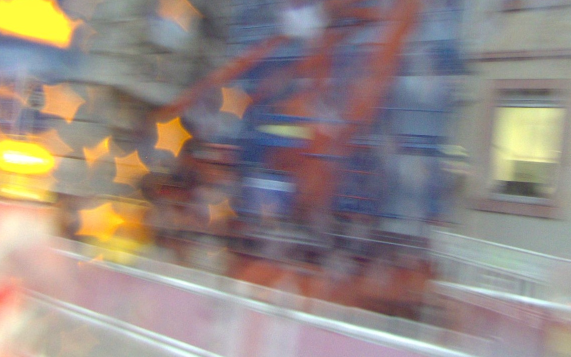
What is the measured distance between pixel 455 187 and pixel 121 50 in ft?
21.6

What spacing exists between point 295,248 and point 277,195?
1146 mm

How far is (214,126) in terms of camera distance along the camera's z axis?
6605 mm

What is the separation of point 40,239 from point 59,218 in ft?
0.51

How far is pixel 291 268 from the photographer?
4580 millimetres

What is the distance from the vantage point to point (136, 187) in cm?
565

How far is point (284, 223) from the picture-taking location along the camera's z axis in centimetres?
489

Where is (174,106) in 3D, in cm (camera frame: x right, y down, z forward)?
(-117, -72, 547)

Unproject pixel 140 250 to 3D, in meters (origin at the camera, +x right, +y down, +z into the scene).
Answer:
(-0.82, 0.40, 2.90)

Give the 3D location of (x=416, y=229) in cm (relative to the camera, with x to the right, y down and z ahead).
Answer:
(258, 97, 950)

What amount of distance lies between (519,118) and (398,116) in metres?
5.08

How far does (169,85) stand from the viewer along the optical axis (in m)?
5.55

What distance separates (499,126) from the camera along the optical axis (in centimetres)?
890

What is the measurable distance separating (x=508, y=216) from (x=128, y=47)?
6.82 m

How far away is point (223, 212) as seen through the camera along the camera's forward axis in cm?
521

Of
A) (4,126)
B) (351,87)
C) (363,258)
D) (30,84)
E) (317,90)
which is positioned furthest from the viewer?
(4,126)

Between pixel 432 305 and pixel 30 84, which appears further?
pixel 30 84

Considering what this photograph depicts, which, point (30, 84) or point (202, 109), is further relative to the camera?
point (30, 84)

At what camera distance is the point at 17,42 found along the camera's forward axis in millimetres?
11872

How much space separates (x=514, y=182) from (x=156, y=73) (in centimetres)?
892

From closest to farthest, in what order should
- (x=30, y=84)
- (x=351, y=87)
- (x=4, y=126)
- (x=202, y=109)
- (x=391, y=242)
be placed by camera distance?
(x=351, y=87) → (x=202, y=109) → (x=391, y=242) → (x=30, y=84) → (x=4, y=126)

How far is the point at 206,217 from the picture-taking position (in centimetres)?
514

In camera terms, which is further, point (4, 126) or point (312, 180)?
point (4, 126)
